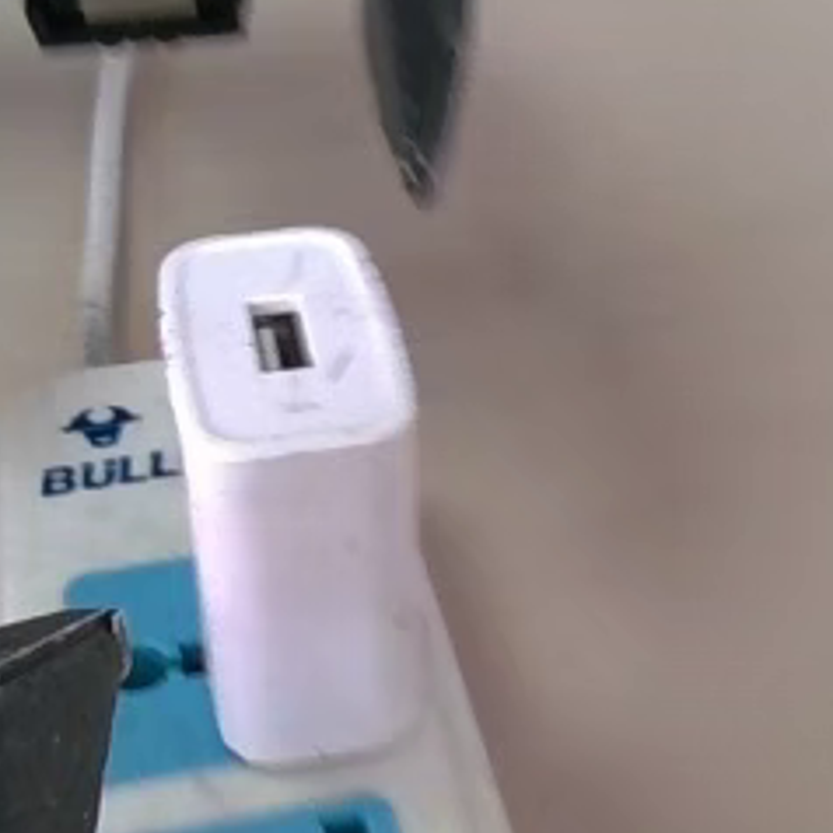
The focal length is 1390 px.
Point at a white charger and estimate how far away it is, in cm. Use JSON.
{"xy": [281, 334], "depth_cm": 16.2}
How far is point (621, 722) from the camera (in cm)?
18.7
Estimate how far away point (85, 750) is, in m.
0.095
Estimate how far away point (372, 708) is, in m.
0.169
